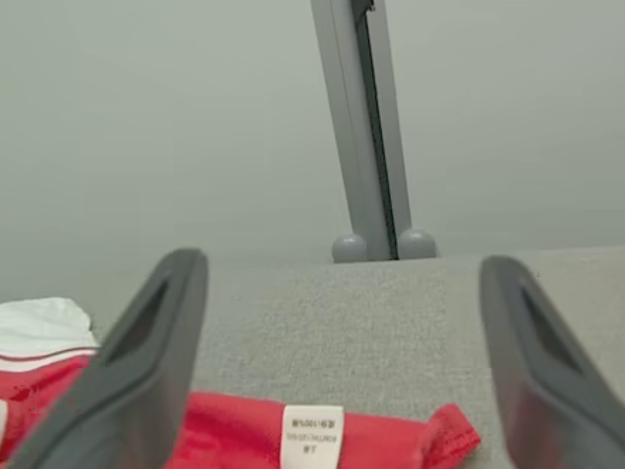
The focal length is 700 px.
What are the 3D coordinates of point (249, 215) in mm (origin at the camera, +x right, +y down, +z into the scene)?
(-67, -21, 730)

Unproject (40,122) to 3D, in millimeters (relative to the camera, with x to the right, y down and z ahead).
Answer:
(-283, -116, 732)

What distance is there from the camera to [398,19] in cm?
61.2

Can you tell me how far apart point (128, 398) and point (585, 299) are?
30.5 cm

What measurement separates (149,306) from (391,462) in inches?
6.22

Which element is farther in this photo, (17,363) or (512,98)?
(512,98)

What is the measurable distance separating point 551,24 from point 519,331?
0.561 meters

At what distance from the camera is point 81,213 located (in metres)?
0.774

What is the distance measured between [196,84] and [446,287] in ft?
1.283

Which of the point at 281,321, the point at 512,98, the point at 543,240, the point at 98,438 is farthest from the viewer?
the point at 543,240

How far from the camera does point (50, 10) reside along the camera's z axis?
2.211 ft

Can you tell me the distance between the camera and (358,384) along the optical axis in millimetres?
306

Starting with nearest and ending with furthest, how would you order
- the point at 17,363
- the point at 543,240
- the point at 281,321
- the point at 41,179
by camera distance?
the point at 17,363
the point at 281,321
the point at 543,240
the point at 41,179

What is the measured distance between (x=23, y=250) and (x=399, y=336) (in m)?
0.608

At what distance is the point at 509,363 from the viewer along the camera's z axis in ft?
0.287

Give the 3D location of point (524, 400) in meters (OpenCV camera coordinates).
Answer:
(0.025, 0.020, 0.082)

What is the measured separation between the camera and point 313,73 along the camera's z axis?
2.131 feet

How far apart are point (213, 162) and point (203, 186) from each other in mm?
30

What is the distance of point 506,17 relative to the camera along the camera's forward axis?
1.936ft

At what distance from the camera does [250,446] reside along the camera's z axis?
25.8 centimetres

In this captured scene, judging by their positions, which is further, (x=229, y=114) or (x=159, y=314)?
(x=229, y=114)

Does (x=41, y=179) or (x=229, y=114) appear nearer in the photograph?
(x=229, y=114)

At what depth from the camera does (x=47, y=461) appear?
2.80 inches
